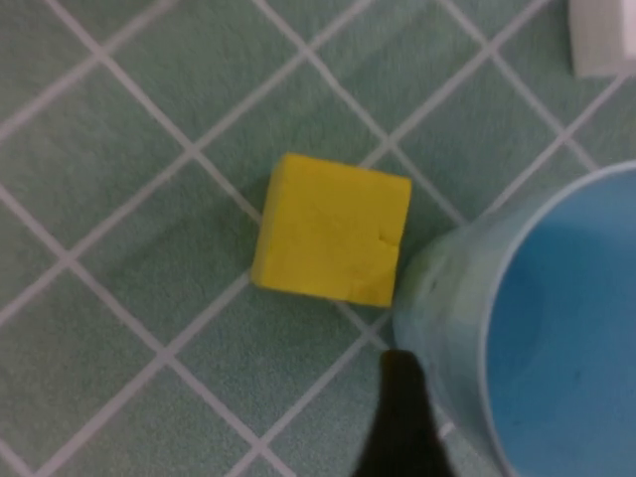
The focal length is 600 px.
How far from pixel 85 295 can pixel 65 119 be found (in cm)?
5.6

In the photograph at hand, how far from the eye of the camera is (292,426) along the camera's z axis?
195mm

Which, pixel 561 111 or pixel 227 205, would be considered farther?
pixel 561 111

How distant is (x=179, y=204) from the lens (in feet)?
0.641

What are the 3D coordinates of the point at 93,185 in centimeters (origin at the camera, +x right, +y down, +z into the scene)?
(-7.1, -1.9, 19.1)

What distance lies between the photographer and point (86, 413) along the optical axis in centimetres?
18.4

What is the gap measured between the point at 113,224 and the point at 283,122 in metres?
0.064

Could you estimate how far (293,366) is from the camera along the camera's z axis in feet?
0.645

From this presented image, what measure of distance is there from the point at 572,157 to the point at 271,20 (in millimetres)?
118

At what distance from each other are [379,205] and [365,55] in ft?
0.236

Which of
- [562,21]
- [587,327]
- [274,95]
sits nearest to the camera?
[587,327]

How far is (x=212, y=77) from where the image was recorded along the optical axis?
0.663ft

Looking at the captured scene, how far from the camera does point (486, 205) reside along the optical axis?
0.703ft

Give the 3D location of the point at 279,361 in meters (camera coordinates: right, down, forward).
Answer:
(-0.013, 0.038, 0.196)

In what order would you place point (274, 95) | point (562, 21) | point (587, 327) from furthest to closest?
point (562, 21)
point (274, 95)
point (587, 327)

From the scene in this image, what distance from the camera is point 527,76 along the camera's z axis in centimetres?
22.1

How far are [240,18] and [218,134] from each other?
4.1cm

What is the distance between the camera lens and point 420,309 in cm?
16.1

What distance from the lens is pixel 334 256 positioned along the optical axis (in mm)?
164

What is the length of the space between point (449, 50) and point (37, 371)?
0.174 metres

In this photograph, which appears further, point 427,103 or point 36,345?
point 427,103

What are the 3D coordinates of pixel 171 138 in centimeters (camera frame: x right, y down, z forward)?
(-4.8, -3.5, 19.7)

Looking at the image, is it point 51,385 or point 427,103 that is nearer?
point 51,385
